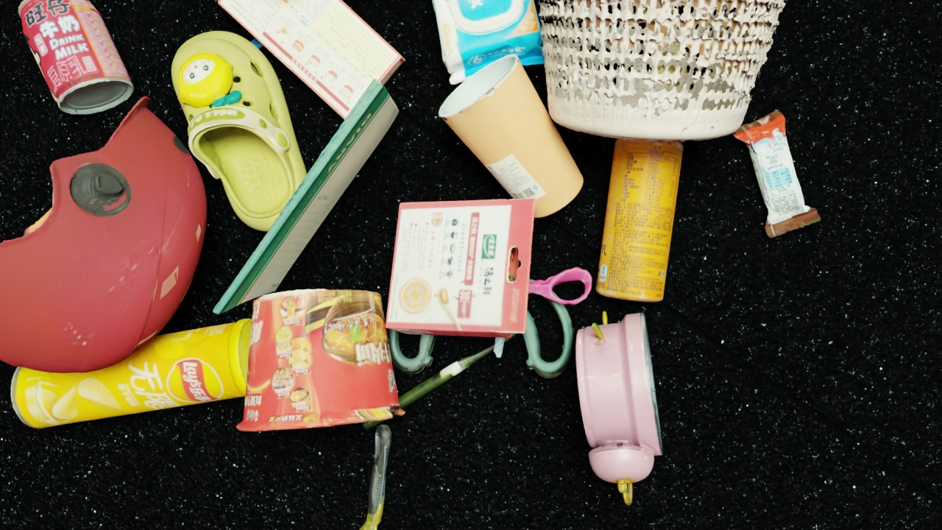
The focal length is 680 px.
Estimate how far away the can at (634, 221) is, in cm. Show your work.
Edges: (650, 140), (628, 300)
Physical size across the view ~ 14.0 cm
Size in pixels = sqrt((650 - 628)**2 + (300 - 140)**2) = 162 px
Depth = focal length * physical size / size in pixels = 680 * 14.0 / 162 = 58.8 cm
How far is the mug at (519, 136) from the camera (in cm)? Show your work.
Edges: (471, 75), (549, 215)
Physical size across the view ~ 13.6 cm
Size in pixels = sqrt((549 - 471)**2 + (215 - 75)**2) = 160 px
Depth = focal length * physical size / size in pixels = 680 * 13.6 / 160 = 57.8 cm
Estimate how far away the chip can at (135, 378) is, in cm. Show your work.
Edges: (12, 403), (248, 357)
Physical size across the view ~ 22.1 cm
Size in pixels = sqrt((248 - 12)**2 + (403 - 357)**2) = 240 px
Depth = focal length * physical size / size in pixels = 680 * 22.1 / 240 = 62.6 cm
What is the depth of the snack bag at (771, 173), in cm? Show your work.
Edges: (757, 119), (796, 229)
Physical size across the view ~ 10.2 cm
Size in pixels = sqrt((796 - 757)**2 + (229 - 119)**2) = 117 px
Depth = focal length * physical size / size in pixels = 680 * 10.2 / 117 = 59.3 cm
